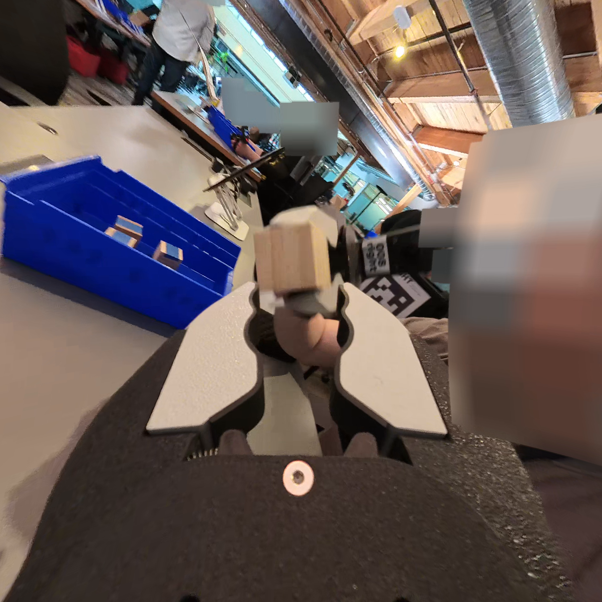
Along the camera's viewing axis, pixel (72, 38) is 3.0 m out.
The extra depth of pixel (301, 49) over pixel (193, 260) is 4.2 m.
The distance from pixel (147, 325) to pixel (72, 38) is 4.8 m.
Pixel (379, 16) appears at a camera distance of 3.6 m.
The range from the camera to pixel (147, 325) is 0.4 m.
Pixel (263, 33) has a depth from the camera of 4.6 m.
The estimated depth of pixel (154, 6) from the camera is 3.8 m.
